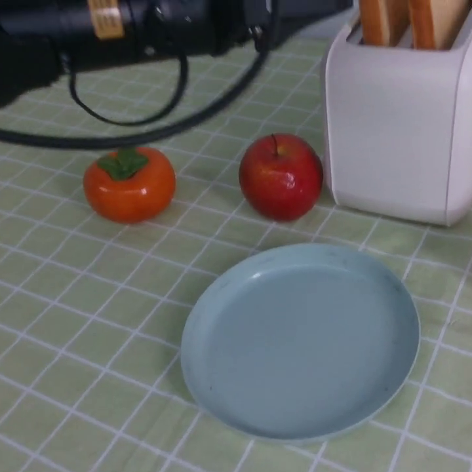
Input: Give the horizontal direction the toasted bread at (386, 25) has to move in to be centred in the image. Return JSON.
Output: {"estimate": "left"}
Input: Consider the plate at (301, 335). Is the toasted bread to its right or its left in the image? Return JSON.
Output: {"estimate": "right"}
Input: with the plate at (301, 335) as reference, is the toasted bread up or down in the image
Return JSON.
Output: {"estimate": "up"}
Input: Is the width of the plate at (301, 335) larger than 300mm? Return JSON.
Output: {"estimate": false}
